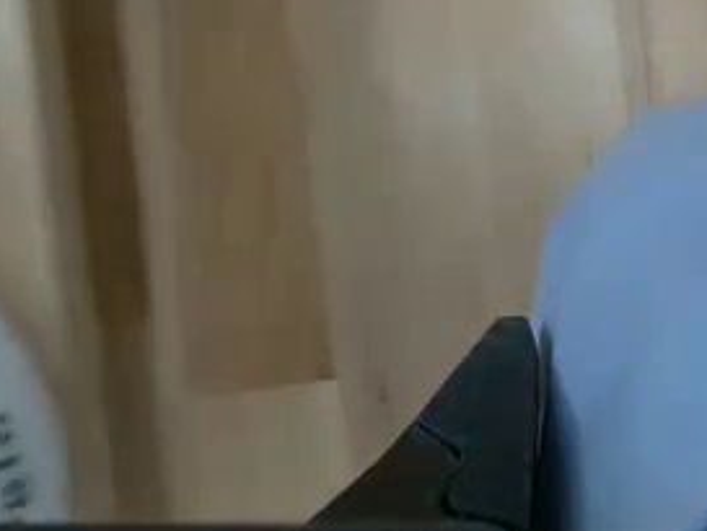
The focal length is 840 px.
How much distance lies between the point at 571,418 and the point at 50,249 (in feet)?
0.416

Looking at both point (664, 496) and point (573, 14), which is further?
point (573, 14)

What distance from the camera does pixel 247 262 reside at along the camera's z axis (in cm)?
21.5

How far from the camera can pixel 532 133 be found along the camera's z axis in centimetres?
19.6

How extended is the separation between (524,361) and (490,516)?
3.2 centimetres

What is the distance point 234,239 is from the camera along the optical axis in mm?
215

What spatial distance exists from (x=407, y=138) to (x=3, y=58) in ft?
0.286

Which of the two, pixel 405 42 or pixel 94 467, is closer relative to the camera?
pixel 94 467

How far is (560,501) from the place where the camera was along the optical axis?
2.91 inches

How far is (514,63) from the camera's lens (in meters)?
0.197

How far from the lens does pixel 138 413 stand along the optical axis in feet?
0.729

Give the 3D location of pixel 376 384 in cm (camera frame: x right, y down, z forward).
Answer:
(0.6, 2.9, 20.7)

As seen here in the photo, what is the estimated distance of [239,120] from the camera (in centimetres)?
21.4

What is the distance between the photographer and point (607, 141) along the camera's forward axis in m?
0.192

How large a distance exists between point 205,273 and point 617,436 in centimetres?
16.0

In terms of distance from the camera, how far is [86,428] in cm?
17.7

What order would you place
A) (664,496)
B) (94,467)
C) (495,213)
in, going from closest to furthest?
1. (664,496)
2. (94,467)
3. (495,213)

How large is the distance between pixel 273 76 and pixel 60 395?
0.089 metres

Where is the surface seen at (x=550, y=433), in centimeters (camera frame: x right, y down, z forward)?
(1.9, 1.6, 7.8)

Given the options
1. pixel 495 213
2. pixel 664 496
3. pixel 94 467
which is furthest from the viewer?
pixel 495 213

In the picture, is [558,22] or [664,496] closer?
[664,496]

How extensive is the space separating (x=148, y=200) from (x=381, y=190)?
0.060 m

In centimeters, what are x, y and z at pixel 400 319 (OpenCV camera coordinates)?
(1.2, 1.3, 20.5)
